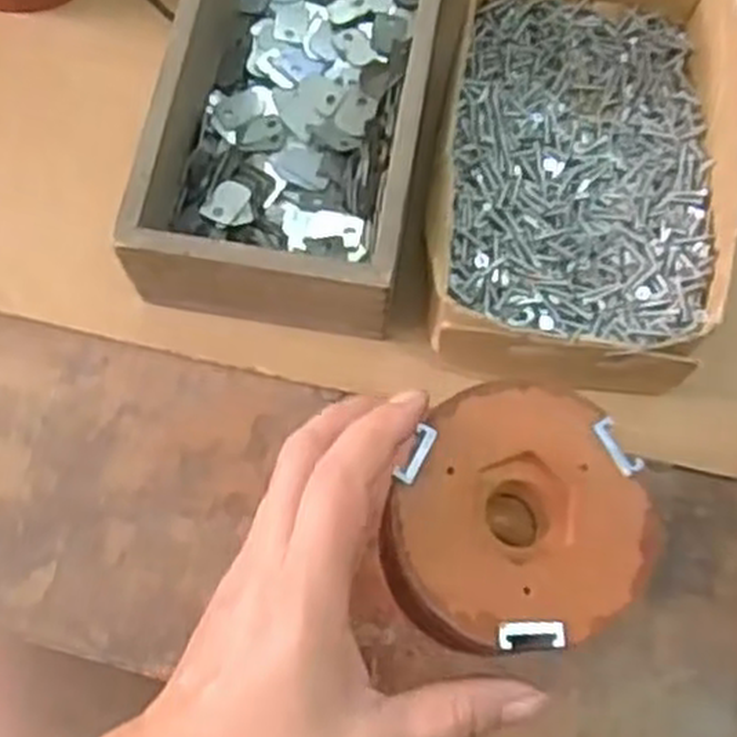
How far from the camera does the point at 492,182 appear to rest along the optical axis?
0.389 metres

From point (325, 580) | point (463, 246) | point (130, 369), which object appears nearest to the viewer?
point (325, 580)

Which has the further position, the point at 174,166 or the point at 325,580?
the point at 174,166

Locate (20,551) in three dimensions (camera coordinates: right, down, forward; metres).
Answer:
(-0.136, 0.071, 0.380)

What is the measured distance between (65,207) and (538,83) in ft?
0.699

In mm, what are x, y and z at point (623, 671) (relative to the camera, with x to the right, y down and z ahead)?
(95, 112, 372)

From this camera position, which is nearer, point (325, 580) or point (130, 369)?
point (325, 580)

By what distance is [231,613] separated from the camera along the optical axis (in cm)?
28.7

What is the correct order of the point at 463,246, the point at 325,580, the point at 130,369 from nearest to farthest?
the point at 325,580 < the point at 463,246 < the point at 130,369

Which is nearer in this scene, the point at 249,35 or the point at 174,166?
the point at 174,166

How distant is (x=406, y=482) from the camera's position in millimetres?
294

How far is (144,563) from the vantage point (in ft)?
1.244

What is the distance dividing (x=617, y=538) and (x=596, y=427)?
3.4 centimetres

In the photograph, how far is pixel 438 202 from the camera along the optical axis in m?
0.360

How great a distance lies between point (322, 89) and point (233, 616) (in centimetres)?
22.8

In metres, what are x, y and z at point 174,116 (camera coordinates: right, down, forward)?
(-0.074, -0.096, 0.360)

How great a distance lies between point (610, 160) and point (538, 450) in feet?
0.500

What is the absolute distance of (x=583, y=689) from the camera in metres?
0.369

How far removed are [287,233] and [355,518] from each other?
137mm

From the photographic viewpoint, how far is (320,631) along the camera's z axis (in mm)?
275

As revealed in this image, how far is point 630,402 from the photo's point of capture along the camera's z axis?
0.389 meters

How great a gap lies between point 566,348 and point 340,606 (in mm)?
128

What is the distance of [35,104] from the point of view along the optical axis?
42.4 centimetres
